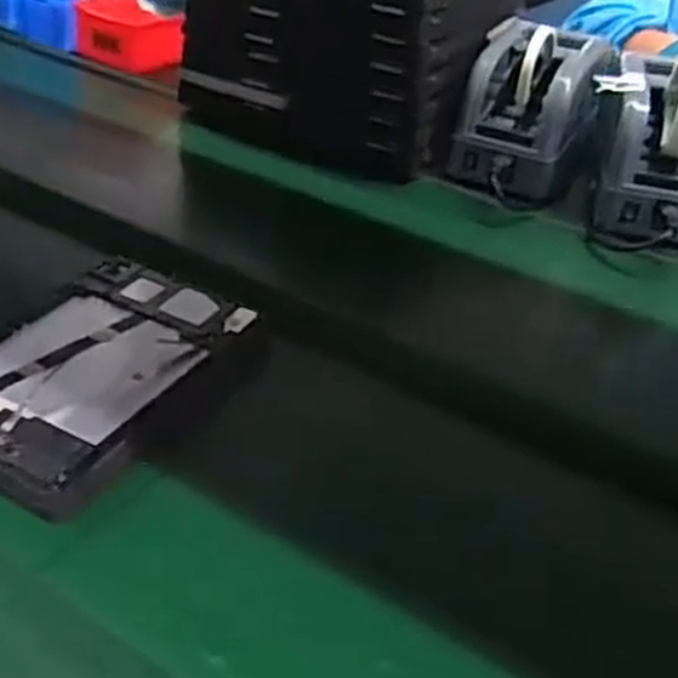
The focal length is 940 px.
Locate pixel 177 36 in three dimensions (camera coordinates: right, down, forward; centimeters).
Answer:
(-19.3, -36.1, 111.8)

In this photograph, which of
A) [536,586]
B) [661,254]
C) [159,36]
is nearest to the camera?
[536,586]

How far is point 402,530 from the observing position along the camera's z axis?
0.79 metres

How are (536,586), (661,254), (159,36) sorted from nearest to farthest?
(536,586), (661,254), (159,36)

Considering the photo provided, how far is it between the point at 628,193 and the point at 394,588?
438 millimetres

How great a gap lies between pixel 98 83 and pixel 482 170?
21.52 inches

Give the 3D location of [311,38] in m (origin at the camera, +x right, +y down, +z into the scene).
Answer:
(-0.031, -0.324, 1.013)

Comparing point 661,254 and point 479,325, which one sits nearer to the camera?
point 661,254

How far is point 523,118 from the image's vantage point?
991mm

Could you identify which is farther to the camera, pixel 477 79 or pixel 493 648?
pixel 477 79

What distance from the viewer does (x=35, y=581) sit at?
1.706 ft

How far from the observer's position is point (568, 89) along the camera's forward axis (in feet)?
3.14

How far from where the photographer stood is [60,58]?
1.25m

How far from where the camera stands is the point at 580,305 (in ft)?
3.52

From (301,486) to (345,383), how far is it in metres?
0.10

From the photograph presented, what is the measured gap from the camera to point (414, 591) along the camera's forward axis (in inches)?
31.00

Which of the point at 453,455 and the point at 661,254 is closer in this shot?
the point at 453,455

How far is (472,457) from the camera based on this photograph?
0.77 metres

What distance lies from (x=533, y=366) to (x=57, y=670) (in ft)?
2.46

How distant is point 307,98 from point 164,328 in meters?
0.45

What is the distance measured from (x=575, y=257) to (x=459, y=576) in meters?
0.36

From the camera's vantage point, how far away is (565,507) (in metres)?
0.74

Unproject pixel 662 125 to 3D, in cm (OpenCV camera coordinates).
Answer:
(31.0, -20.5, 91.4)
